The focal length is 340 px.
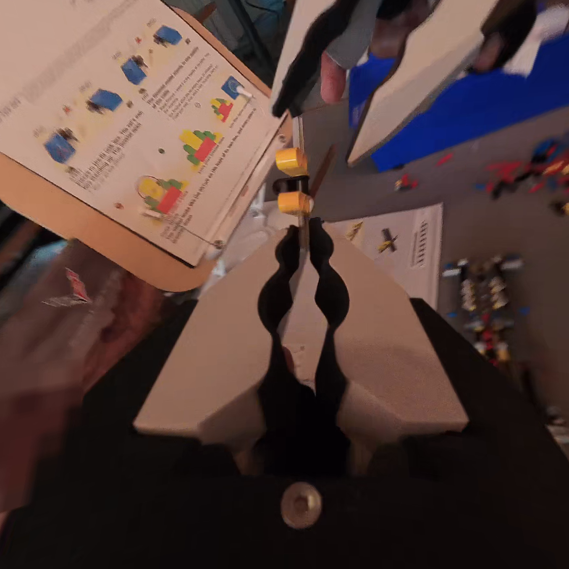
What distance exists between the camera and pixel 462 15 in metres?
0.11

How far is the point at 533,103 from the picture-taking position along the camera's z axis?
0.41 meters

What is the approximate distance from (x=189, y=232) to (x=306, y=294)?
0.574 ft

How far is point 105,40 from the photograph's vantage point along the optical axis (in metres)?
0.40

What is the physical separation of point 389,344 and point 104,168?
0.40 metres

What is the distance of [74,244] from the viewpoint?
0.952 feet

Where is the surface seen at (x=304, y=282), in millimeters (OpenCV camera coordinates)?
(32, -3, 489)

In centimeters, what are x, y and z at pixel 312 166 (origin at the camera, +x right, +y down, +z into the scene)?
(5.9, -23.6, 65.9)

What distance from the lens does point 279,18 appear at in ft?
14.28

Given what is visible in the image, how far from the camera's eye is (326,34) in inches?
5.64

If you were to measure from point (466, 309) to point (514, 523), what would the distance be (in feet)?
1.05

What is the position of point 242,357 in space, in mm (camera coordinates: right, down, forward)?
(-9, 17, 80)

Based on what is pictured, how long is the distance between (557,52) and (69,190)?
1.820 feet

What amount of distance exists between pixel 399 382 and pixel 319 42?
5.73 inches

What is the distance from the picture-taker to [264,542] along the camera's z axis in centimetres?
4.8

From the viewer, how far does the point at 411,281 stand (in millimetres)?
394

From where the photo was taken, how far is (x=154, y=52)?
1.383 ft

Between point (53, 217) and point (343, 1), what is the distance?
0.34 metres
